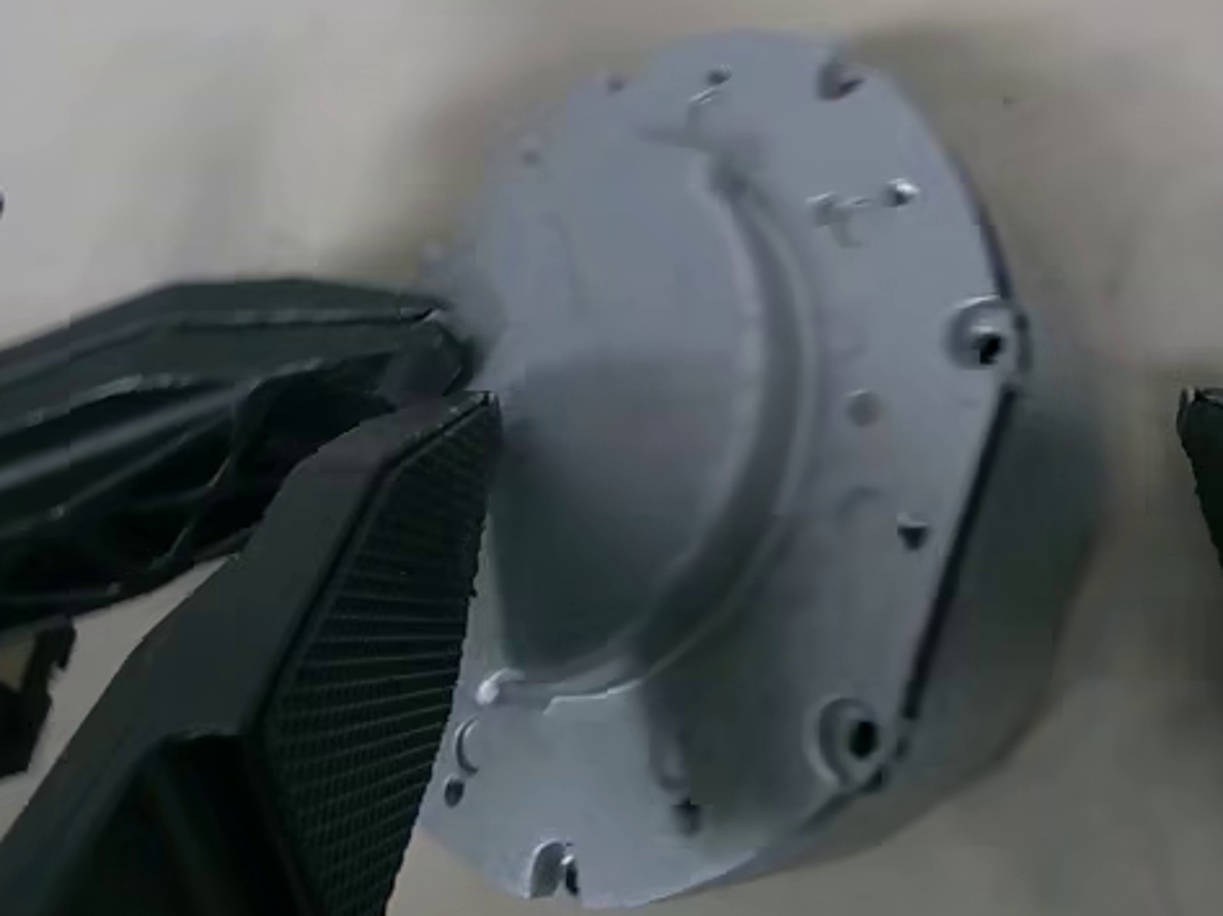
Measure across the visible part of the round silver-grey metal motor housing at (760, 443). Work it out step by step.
Actual span ≈ 8.1 cm
Opposite edges: (754, 873), (766, 34)
Span in pixels = √((766 − 754)² + (873 − 34)²) = 839 px
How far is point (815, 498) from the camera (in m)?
0.090
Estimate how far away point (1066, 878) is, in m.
0.099
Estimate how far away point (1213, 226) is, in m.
0.112
